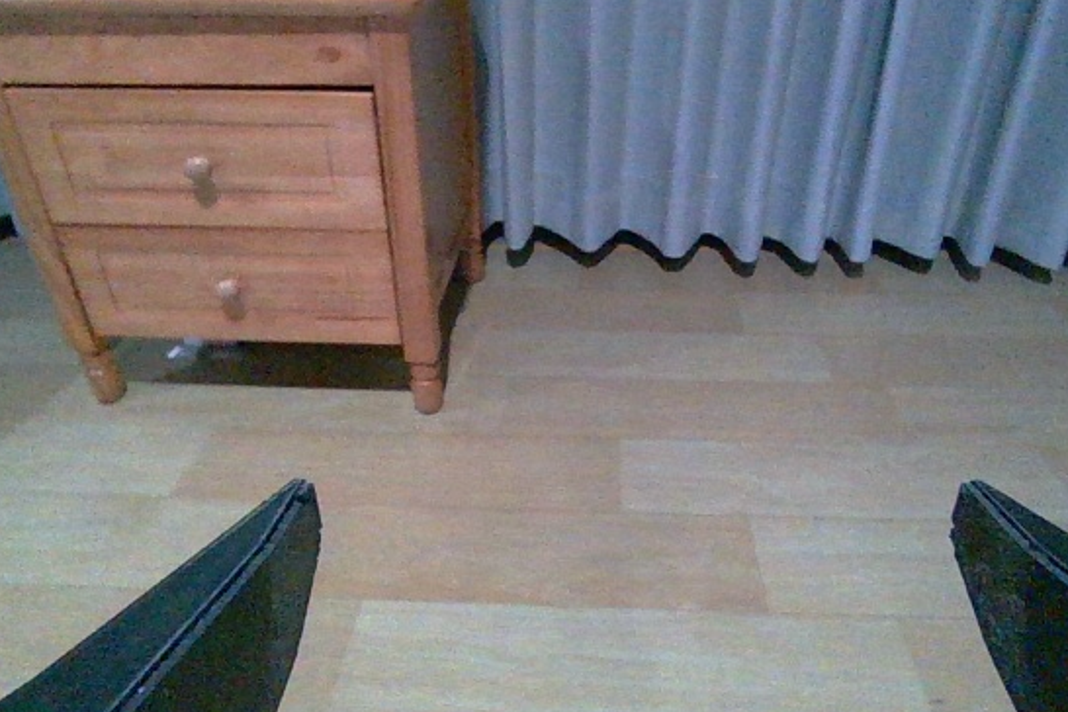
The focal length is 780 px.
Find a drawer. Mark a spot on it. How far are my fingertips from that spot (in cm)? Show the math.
Where the fingertips would meet: at (629, 511), depth ≈ 10.0 cm
Drawer: at (118, 155), depth ≈ 78.1 cm
Ahead = object depth - fingertip depth = 78.1 - 10.0 = 68.1 cm
Right of the fingertips ≈ -46.2 cm
Down from the fingertips ≈ -20.5 cm
Distance = √(ahead² + right² + down²) = √(68.1² + (-46.2)² + (-20.5)²) = 84.8 cm
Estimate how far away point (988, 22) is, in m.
1.031
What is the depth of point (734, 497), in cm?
87.9
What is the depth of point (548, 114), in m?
1.142
